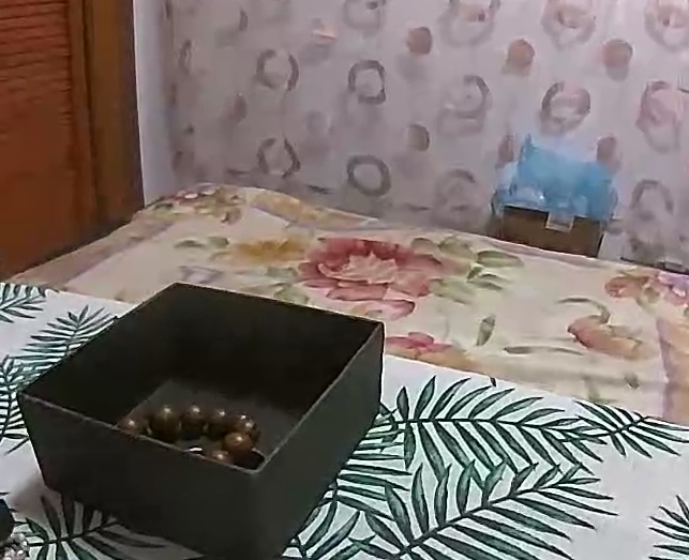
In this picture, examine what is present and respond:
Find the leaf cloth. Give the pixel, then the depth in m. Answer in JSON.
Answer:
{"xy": [585, 557], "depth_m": 0.255}

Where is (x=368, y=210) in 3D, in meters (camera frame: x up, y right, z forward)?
(0.244, 0.082, 2.293)

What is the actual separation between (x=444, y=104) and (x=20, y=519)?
2.004 metres

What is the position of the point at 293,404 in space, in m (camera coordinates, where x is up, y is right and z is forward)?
(-0.067, -0.028, 0.352)

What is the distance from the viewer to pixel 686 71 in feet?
5.849

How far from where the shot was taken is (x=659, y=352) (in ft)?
3.388

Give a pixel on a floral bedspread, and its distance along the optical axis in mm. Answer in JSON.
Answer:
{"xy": [424, 278], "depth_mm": 1257}

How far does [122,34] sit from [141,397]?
6.951 feet

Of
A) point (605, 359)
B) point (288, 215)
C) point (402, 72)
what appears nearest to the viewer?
point (605, 359)

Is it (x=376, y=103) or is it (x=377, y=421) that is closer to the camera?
(x=377, y=421)

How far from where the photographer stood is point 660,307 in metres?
1.190

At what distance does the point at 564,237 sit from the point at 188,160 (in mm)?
1380

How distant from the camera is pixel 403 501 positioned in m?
0.288

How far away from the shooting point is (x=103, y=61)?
144.9 centimetres

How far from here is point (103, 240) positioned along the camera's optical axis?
1.365 metres

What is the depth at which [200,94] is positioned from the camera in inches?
91.10

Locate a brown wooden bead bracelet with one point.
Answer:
(194, 434)

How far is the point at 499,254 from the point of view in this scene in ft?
4.513

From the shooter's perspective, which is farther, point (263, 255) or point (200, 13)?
point (200, 13)

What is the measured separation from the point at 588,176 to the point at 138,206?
5.347ft
